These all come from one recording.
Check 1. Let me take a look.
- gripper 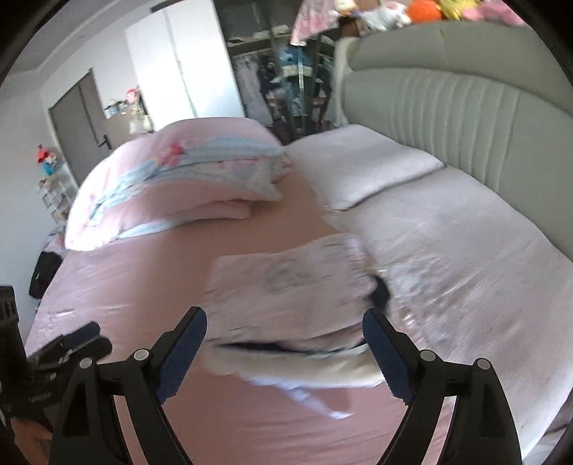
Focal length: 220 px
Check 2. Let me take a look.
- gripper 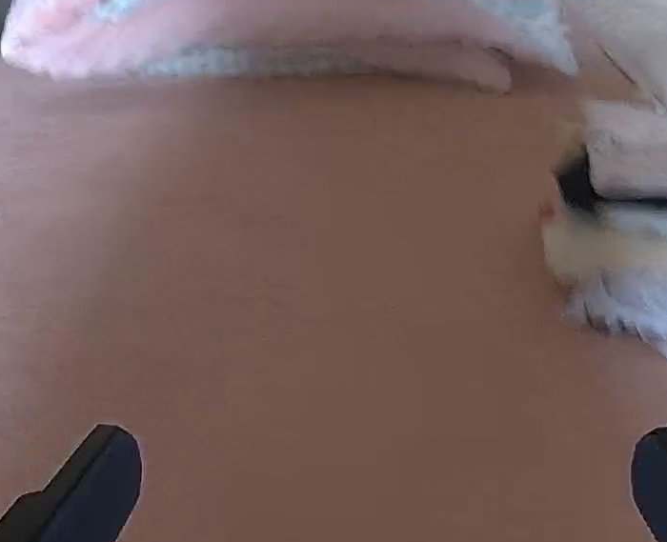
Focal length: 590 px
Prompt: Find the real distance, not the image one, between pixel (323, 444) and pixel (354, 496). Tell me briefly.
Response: Around 4.9 centimeters, point to point.

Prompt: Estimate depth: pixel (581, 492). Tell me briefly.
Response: 36.2 centimeters.

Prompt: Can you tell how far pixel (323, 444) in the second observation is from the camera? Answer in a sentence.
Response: I'd estimate 42.1 centimeters.

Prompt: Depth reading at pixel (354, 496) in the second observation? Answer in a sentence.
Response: I'd say 38.7 centimeters.

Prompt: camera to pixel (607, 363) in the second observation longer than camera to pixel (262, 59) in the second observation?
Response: No.

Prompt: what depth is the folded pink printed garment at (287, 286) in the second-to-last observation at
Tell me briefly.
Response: Depth: 23.5 centimeters.

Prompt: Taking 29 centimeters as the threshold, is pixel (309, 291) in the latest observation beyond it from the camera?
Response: Yes.

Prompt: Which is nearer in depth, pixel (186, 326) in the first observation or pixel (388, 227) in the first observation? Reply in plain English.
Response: Pixel (186, 326) in the first observation, by the look of it.

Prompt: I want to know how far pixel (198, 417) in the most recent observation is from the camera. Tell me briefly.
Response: Maybe 45.0 centimeters.

